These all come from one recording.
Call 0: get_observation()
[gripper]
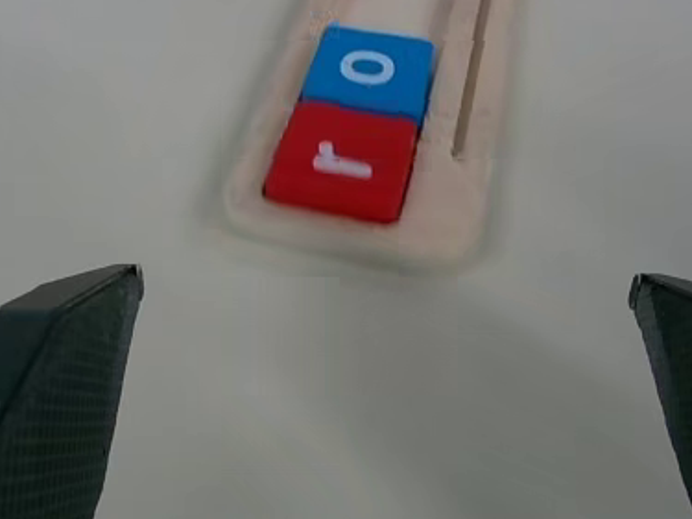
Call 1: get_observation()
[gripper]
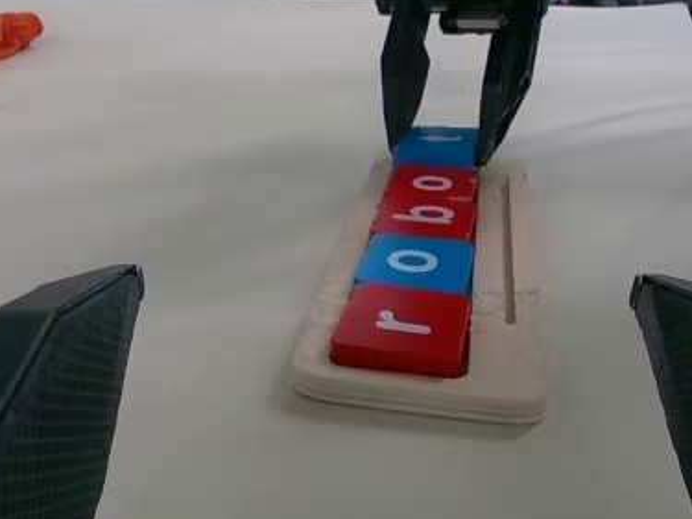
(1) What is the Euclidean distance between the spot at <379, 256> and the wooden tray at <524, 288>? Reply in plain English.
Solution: I'd say 1.8 in.
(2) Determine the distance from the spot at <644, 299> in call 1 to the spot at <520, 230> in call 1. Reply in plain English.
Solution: Best guess: 6.4 in.
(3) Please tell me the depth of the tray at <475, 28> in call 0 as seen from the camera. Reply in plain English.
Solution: Approximately 9.0 in.
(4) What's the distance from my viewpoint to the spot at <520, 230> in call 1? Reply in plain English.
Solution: 10.3 in or so.
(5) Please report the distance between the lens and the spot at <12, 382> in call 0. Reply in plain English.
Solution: The depth is 2.6 in.
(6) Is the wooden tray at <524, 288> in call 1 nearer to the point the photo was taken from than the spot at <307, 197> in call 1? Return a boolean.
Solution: True
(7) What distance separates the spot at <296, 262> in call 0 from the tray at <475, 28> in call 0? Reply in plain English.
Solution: Roughly 4.1 in.
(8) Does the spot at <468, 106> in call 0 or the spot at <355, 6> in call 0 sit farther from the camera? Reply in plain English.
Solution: The spot at <355, 6> in call 0 is the more distant one.
